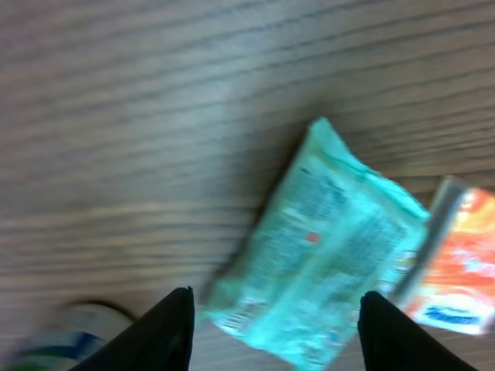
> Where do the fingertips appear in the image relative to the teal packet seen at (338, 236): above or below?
below
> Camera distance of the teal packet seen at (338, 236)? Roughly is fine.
~16 cm
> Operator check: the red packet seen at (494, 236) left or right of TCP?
right
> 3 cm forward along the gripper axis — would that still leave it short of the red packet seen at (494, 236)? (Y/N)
Y
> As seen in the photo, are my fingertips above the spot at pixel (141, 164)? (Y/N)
N
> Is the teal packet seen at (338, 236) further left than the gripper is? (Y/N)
N
